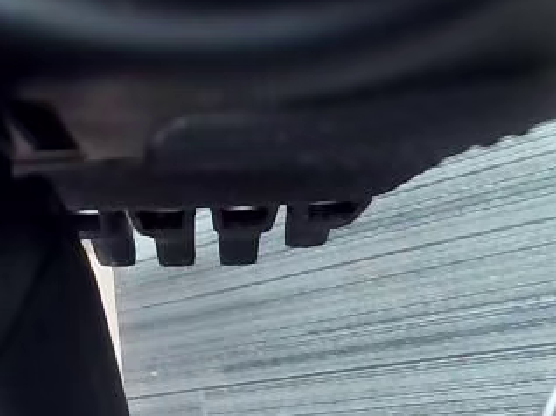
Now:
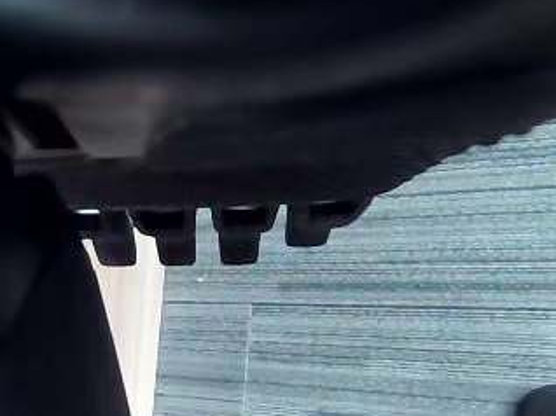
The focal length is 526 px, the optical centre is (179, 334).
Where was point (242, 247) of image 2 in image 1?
on the gripper
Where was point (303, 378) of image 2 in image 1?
out of view
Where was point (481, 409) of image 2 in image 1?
out of view
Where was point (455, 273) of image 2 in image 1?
[374, 332]
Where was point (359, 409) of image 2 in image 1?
out of view
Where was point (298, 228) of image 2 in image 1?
on the gripper
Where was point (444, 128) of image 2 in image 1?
on the gripper
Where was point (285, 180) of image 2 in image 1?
on the gripper
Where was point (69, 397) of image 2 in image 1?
on the gripper
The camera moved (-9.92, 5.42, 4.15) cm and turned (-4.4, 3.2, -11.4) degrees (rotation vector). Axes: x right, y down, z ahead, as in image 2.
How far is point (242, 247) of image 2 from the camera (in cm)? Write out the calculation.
In image 1: it moves with the camera, so can't triangulate
Estimated depth: about 12.3 cm
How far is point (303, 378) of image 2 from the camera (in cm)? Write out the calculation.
In image 1: out of view, so can't triangulate
Estimated depth: about 58.3 cm
